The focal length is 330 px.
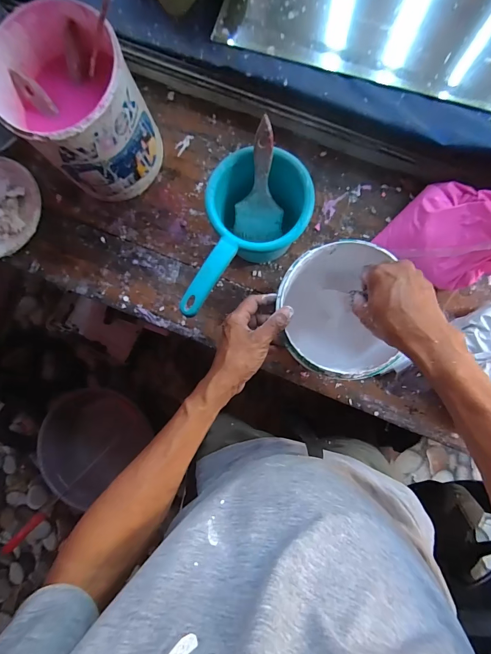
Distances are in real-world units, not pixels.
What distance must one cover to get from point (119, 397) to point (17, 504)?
2.085 ft

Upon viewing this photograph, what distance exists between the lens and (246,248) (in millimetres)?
468

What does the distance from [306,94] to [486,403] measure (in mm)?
512

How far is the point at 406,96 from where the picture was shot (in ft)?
1.805

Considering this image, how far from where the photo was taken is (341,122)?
1.798 feet

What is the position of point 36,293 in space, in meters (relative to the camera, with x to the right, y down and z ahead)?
(-0.922, -0.143, 1.462)

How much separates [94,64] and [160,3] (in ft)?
0.723

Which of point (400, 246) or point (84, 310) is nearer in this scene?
point (400, 246)

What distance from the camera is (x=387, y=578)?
258mm

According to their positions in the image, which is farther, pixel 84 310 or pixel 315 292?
pixel 84 310

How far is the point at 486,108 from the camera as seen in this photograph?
1.795 ft

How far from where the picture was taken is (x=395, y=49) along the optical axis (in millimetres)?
937

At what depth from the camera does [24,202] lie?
0.623 m

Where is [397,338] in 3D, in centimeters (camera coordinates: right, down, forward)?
(14.4, 1.1, 32.0)

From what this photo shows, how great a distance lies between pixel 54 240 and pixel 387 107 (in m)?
0.607

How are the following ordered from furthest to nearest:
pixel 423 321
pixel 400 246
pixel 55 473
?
pixel 55 473, pixel 400 246, pixel 423 321

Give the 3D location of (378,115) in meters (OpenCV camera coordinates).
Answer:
(0.203, -0.322, 0.527)

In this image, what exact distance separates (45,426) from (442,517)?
1.334 metres

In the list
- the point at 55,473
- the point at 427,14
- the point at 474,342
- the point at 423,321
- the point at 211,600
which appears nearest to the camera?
the point at 211,600

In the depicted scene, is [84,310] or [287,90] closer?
[287,90]

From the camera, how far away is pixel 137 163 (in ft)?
1.826

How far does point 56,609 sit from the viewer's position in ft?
0.794

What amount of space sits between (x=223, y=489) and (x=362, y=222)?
0.481 meters
